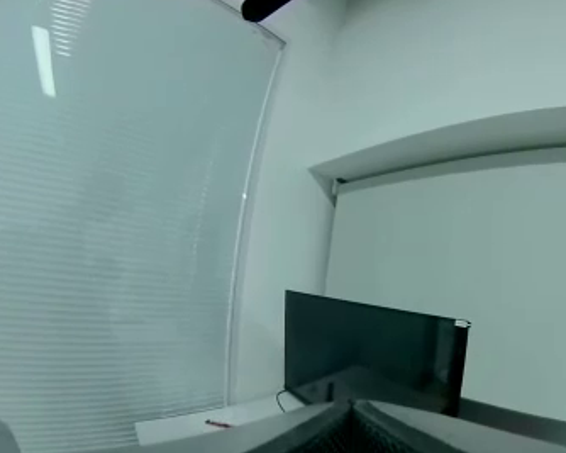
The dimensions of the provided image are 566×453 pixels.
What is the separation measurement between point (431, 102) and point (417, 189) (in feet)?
1.060

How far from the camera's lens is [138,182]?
87.3 centimetres

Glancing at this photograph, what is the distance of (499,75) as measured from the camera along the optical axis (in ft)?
1.925

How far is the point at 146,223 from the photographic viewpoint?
2.877 ft

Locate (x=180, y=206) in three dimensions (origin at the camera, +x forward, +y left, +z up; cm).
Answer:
(94.6, 37.1, 7.8)

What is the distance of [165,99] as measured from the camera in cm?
93.8

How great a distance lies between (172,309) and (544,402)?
123.8 centimetres

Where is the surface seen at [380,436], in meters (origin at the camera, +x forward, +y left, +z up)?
(0.066, -0.030, -0.073)

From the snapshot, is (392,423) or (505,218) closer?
(392,423)

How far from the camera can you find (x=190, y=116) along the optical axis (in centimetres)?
98.8

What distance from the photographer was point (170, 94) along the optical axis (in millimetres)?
948

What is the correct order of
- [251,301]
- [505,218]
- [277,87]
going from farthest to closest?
[277,87]
[251,301]
[505,218]

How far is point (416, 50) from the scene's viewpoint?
2.939 ft

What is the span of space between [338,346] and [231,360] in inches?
21.13

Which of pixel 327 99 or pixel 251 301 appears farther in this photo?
pixel 327 99

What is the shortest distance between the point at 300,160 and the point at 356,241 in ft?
1.547

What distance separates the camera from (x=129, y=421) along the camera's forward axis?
0.716 metres

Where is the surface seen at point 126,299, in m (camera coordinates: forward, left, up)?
(0.806, 0.531, -0.221)

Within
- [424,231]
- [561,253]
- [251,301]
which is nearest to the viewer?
[561,253]

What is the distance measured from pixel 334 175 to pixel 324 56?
0.741 meters

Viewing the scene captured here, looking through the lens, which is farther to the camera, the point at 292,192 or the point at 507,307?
the point at 292,192

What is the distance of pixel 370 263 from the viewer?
1.001m

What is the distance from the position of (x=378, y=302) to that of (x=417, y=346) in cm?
51.1
